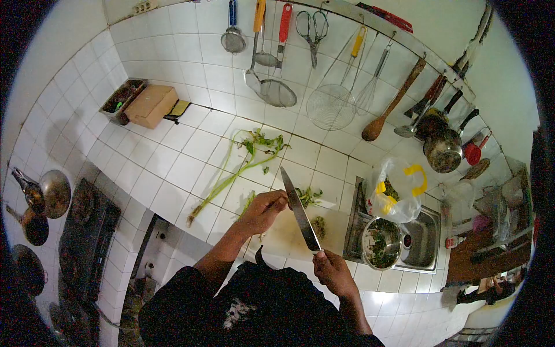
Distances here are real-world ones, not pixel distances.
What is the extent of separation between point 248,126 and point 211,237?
0.541 meters

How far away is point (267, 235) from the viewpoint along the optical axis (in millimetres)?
659

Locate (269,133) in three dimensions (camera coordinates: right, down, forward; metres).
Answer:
(-0.016, -0.181, 0.850)

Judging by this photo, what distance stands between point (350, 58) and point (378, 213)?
0.525m

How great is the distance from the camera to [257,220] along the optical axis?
14.18 inches

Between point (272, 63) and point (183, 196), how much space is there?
0.620 metres

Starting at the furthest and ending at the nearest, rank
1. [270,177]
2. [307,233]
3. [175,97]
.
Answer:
[175,97] > [270,177] > [307,233]

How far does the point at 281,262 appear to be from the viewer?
0.607 metres

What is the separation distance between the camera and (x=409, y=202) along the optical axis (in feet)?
1.814

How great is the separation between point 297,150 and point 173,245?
129.8 cm

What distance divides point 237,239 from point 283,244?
0.323 m

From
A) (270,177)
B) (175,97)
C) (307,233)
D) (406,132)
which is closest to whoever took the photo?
(307,233)

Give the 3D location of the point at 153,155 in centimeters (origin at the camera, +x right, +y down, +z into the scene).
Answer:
(-60.1, -7.8, 75.3)

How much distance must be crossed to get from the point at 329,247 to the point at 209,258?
0.476 m

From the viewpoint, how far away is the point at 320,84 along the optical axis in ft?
1.843

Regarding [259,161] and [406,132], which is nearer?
[406,132]

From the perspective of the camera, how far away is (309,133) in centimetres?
82.1

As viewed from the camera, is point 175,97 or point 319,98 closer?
point 319,98

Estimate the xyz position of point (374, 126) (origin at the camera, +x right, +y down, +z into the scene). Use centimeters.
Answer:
(39.8, -17.4, 60.0)

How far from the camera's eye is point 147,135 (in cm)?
79.9

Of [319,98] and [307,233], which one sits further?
[319,98]

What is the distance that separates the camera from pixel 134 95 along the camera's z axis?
2.437ft

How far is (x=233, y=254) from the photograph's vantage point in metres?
0.391
